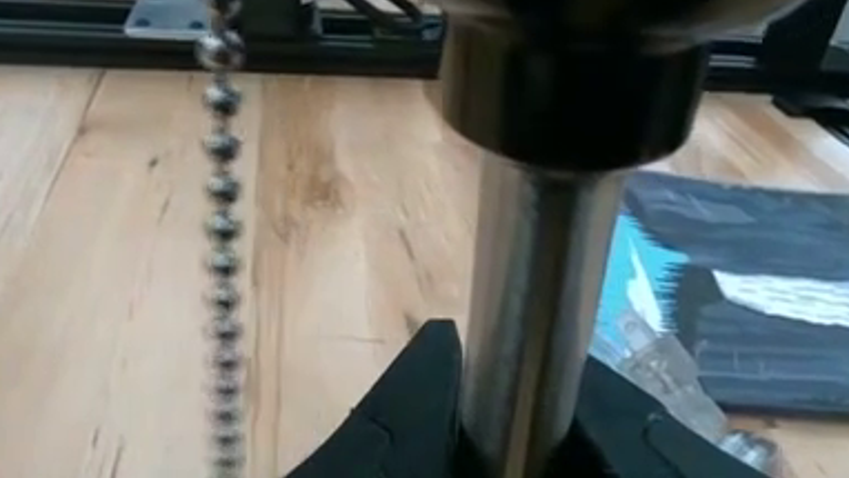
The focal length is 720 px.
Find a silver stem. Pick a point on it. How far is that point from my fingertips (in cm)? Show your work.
Where the fingertips would meet: at (497, 355), depth ≈ 11.0 cm
Silver stem: at (545, 212), depth ≈ 6.3 cm
Forward = object depth - fingertip depth = 6.3 - 11.0 = -4.7 cm
Right of the fingertips ≈ 0.0 cm
Down from the fingertips ≈ -2.1 cm
Distance = sqrt(forward^2 + right^2 + down^2) = sqrt((-4.7)^2 + 0.0^2 + (-2.1)^2) = 5.1 cm
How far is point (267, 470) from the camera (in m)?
0.219
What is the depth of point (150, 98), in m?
0.388
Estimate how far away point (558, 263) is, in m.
0.065
